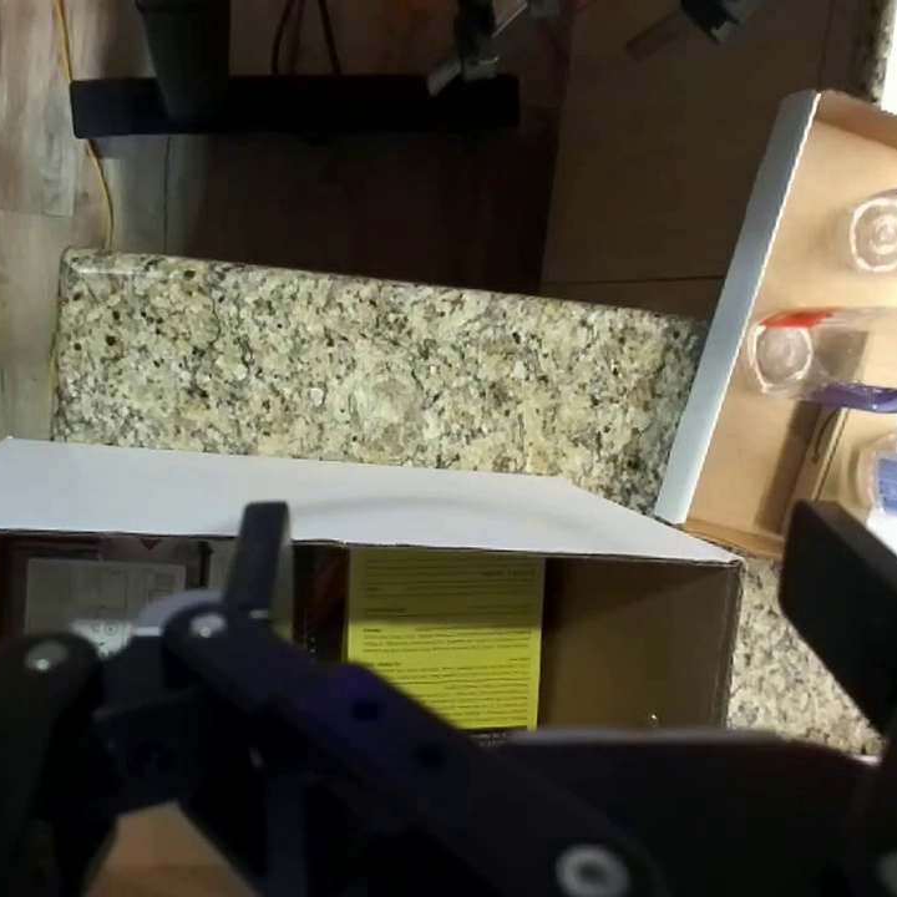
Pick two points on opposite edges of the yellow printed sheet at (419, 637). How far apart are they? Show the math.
Real size: about 14.7 cm
Opposite edges: (344, 634), (541, 644)
Size in pixels = sqrt((541 - 344)^2 + (644 - 634)^2) = 197 px
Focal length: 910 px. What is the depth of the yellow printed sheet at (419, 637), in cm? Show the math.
Depth = focal length * real size / size in pixels = 910 * 14.7 / 197 = 67.9 cm
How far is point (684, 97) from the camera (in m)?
1.021
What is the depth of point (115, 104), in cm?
130.3
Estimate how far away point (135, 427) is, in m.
0.617
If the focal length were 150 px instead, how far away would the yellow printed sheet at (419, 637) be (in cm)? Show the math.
Depth = focal length * real size / size in pixels = 150 * 14.7 / 197 = 11.2 cm
